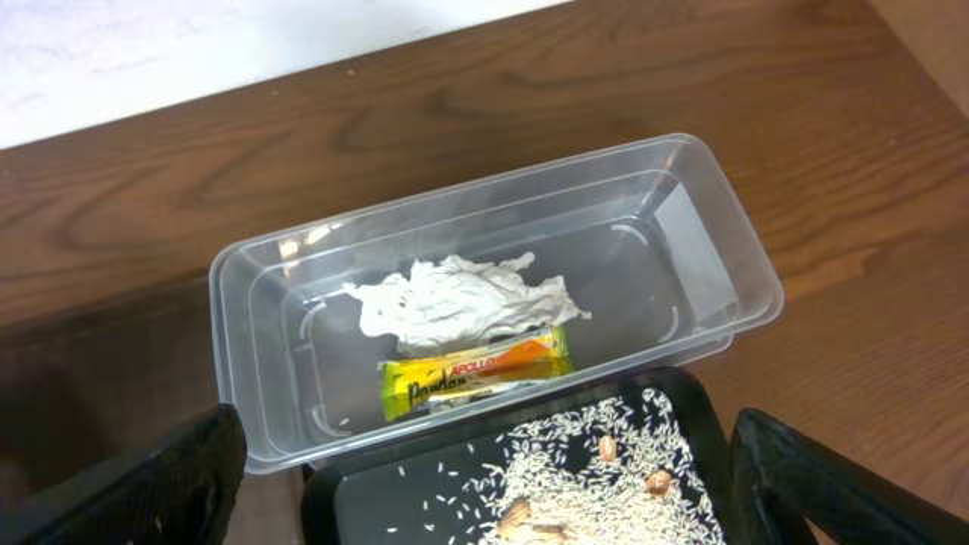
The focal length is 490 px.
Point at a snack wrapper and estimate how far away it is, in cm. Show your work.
Location: (530, 356)
Edges: (382, 392), (566, 346)
Apparent size = √((566 - 382)² + (392 - 346)²) = 190 px
True size ≈ 13.4 cm
Distance = focal length × true size / apparent size = 490 × 13.4 / 190 = 34.6 cm
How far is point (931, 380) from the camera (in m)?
0.377
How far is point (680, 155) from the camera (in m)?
0.333
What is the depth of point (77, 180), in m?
0.423
